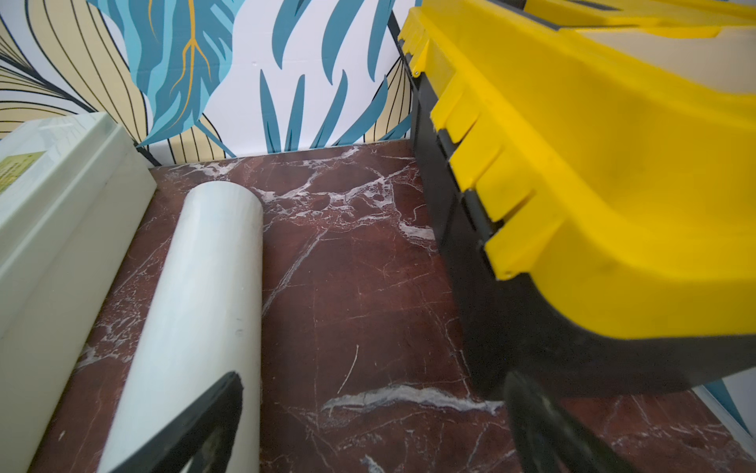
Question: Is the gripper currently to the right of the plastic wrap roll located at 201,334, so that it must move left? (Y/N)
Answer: Y.

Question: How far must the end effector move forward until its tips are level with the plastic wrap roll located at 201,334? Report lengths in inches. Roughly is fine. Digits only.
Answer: 2

